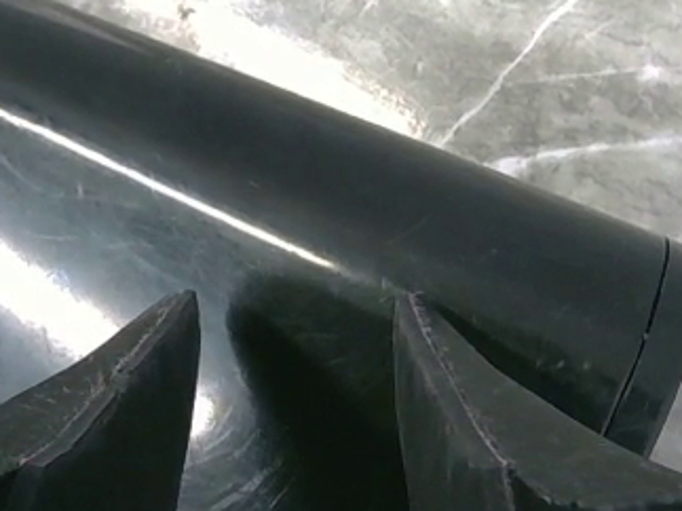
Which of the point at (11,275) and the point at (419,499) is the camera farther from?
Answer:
point at (11,275)
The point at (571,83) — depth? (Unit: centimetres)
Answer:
32.4
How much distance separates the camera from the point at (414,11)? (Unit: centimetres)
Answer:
33.8
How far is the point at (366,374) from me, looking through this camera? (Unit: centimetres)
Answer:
15.6
